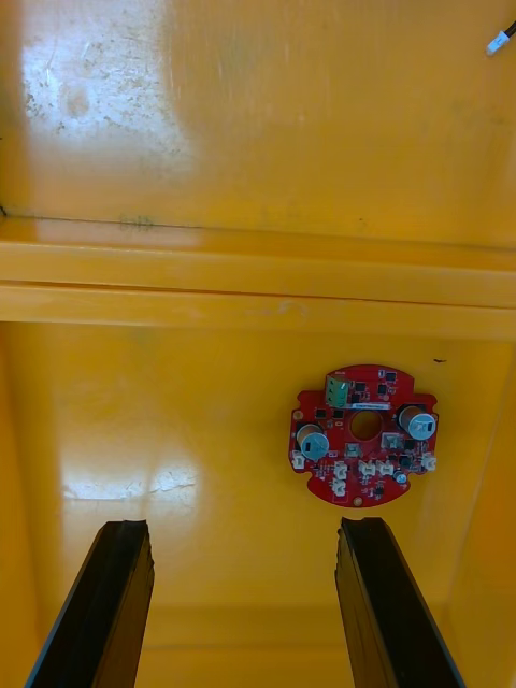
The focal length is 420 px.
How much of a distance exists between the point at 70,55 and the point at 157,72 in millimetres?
41

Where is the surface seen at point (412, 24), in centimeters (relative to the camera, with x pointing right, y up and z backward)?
(7.8, 14.7, -19.8)

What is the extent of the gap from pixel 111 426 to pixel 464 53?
0.274m

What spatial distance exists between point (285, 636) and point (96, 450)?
0.205 meters

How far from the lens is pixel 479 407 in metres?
0.264

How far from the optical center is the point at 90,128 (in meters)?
0.206

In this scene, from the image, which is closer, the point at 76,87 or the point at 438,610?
the point at 76,87

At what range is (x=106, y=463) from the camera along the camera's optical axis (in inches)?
10.36

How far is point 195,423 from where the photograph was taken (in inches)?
10.10

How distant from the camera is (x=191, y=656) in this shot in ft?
1.019

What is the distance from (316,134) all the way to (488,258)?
107mm

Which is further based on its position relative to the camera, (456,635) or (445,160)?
(456,635)

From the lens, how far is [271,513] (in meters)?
0.279

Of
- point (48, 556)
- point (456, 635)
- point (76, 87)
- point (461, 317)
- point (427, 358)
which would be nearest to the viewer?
point (461, 317)

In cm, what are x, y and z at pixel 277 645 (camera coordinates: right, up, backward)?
(2.3, -23.6, -31.6)

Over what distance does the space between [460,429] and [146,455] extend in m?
0.199

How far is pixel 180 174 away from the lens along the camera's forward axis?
21.4 centimetres

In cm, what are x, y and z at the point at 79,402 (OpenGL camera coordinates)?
(-10.0, -4.1, -25.0)

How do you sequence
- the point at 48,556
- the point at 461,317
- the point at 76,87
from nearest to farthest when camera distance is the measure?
the point at 461,317
the point at 76,87
the point at 48,556

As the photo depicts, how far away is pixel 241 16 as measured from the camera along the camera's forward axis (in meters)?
0.194

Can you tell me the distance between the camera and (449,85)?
0.207m

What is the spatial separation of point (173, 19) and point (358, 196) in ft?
0.398

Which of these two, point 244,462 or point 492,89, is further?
point 244,462
